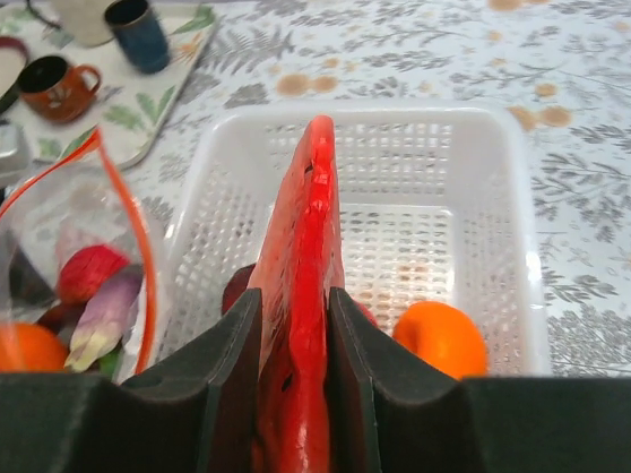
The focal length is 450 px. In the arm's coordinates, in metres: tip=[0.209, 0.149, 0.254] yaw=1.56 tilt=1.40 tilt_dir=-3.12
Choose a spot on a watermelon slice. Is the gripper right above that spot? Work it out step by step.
Watermelon slice: pixel (297, 266)
Spot straight below the gripper: (295, 299)
Gap right in the image ≈ 0.005 m
Gap up in the image ≈ 0.001 m
Image right, in the arm's axes = (cos(yaw), sin(yaw)) = (cos(1.56), sin(1.56)) = (0.011, 1.000)
Image up, in the arm's axes = (-sin(yaw), cos(yaw)) = (-1.000, 0.011)
Move = gap right × image right + gap up × image up = 0.005 × (0.011, 1.000) + 0.001 × (-1.000, 0.011) = (-0.001, 0.005) m
Goal = tip + move = (0.209, 0.149) + (-0.001, 0.005) = (0.208, 0.154) m
Length of the move = √((-0.001)² + 0.005²) = 0.005 m
Lined up (within 0.02 m)? 0.005 < 0.02, so yes
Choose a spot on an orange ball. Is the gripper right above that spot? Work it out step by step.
Orange ball: pixel (433, 330)
Spot straight below the gripper: (295, 299)
Gap right in the image ≈ 0.061 m
Gap up in the image ≈ 0.040 m (measured in the arm's xy plane; from this camera angle, the point appears below the landing spot)
Image right, in the arm's axes = (cos(yaw), sin(yaw)) = (cos(1.56), sin(1.56)) = (0.011, 1.000)
Image up, in the arm's axes = (-sin(yaw), cos(yaw)) = (-1.000, 0.011)
Move = gap right × image right + gap up × image up = 0.061 × (0.011, 1.000) + 0.040 × (-1.000, 0.011) = (-0.039, 0.061) m
Goal = tip + move = (0.209, 0.149) + (-0.039, 0.061) = (0.170, 0.210) m
Length of the move = √((-0.039)² + 0.061²) = 0.072 m
Lined up (within 0.02 m)? 0.072 ≥ 0.02, so no
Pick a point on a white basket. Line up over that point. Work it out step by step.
White basket: pixel (437, 208)
Spot straight below the gripper: (295, 299)
Gap right in the image ≈ 0.089 m
Gap up in the image ≈ 0.185 m
Image right, in the arm's axes = (cos(yaw), sin(yaw)) = (cos(1.56), sin(1.56)) = (0.011, 1.000)
Image up, in the arm's axes = (-sin(yaw), cos(yaw)) = (-1.000, 0.011)
Move = gap right × image right + gap up × image up = 0.089 × (0.011, 1.000) + 0.185 × (-1.000, 0.011) = (-0.184, 0.091) m
Goal = tip + move = (0.209, 0.149) + (-0.184, 0.091) = (0.025, 0.240) m
Length of the move = √((-0.184)² + 0.091²) = 0.205 m
Already lined up (within 0.02 m)? 0.205 ≥ 0.02, so no
